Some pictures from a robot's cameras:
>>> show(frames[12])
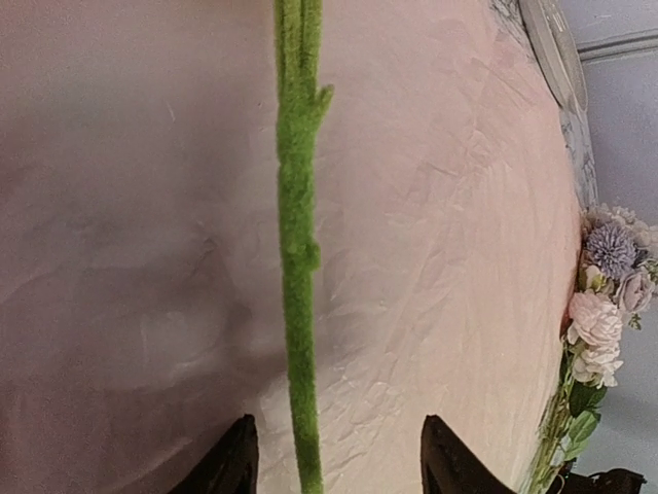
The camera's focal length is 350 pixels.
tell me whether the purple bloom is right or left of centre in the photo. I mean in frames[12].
right
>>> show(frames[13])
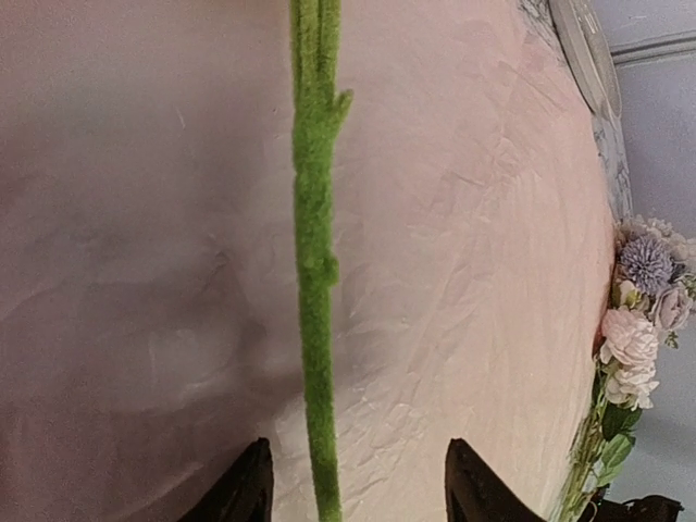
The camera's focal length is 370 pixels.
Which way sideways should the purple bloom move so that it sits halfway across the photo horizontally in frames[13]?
left
